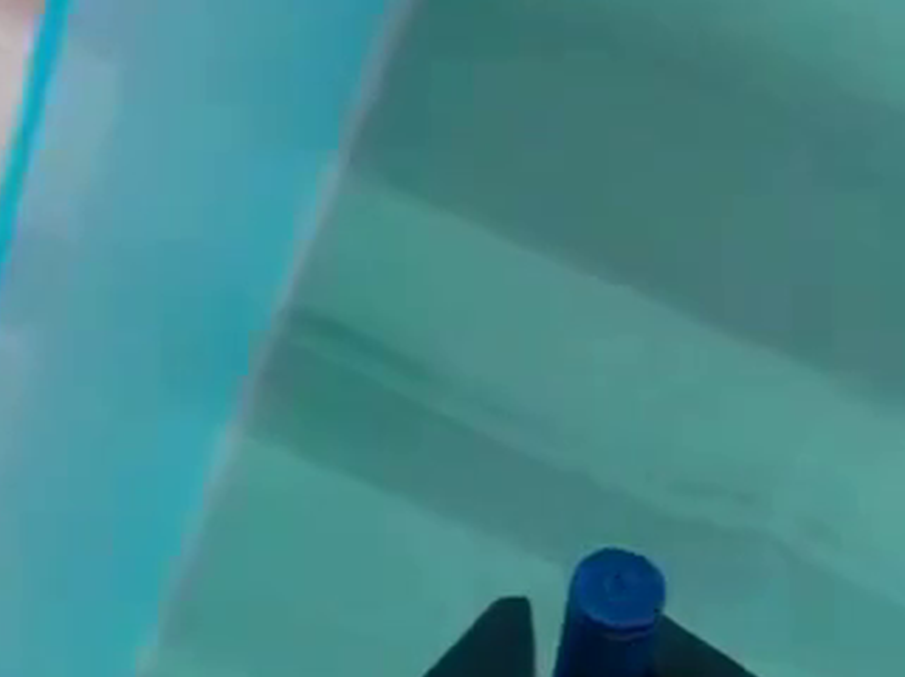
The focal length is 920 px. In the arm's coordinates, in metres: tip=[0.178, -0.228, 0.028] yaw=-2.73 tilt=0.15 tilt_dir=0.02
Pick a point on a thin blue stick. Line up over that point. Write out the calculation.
Thin blue stick: at (593, 661)
Going straight down, the gripper lands at: (593, 529)
Error right in the image ≈ 0.002 m
Error up in the image ≈ 0.009 m, ignoring height (the point only appears below the landing spot because of the viewpoint)
Image right, in the arm's axes = (cos(yaw), sin(yaw)) = (cos(-2.73), sin(-2.73)) = (-0.916, -0.400)
Image up, in the arm's axes = (-sin(yaw), cos(yaw)) = (0.400, -0.916)
Move = error right × image right + error up × image up = 0.002 × (-0.916, -0.400) + 0.009 × (0.400, -0.916) = (0.002, -0.009) m
Target = tip + move = (0.178, -0.228) + (0.002, -0.009) = (0.180, -0.237) m
Distance to move = √(0.002² + (-0.009)²) = 0.009 m
Lined up already (within 0.02 m)? 0.009 < 0.02, so yes
